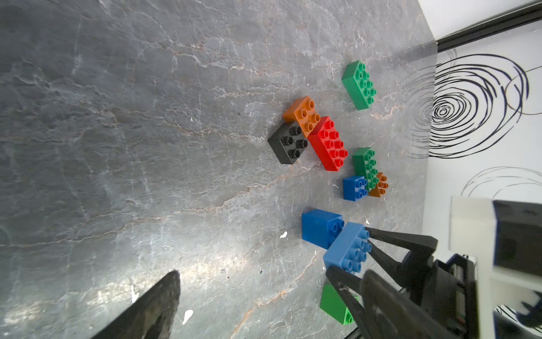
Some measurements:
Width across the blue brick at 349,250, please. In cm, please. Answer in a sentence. To grasp the blue brick at 349,250, the gripper must open about 3.8 centimetres.
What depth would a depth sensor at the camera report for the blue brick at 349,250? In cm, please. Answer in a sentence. The estimated depth of the blue brick at 349,250 from the camera is 19.4 centimetres.
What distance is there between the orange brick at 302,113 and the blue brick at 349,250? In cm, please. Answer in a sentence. The distance of the orange brick at 302,113 from the blue brick at 349,250 is about 14.2 centimetres.
